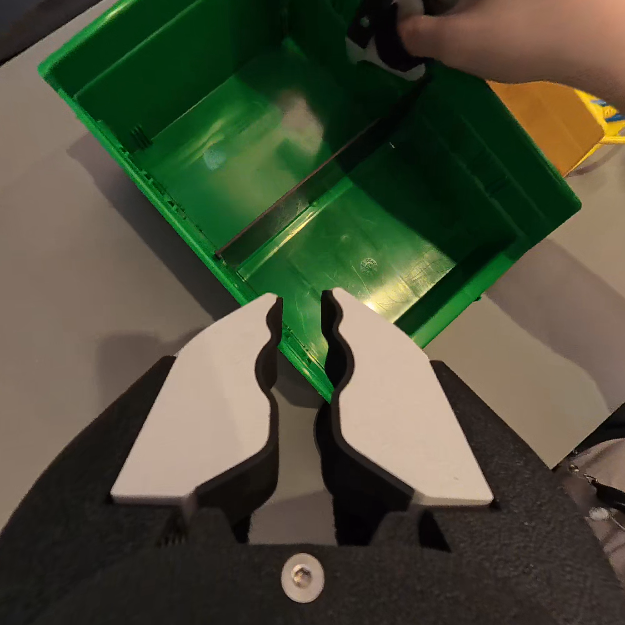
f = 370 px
Q1. Depth-wise, which is further back, the spot at (475, 510) or the spot at (121, 388)?
a) the spot at (121, 388)
b) the spot at (475, 510)
A1. a)

Q2. Depth-wise, which is further back, the spot at (110, 94) or the spot at (331, 109)?
a) the spot at (331, 109)
b) the spot at (110, 94)
A2. a)

Q3. Depth-wise, which is further back, the spot at (76, 135) or the spot at (408, 48)?
a) the spot at (76, 135)
b) the spot at (408, 48)
A3. a)

Q4. camera to the spot at (52, 65) distance pls
a) 21.4 cm
b) 13.1 cm
c) 8.0 cm
A4. a)

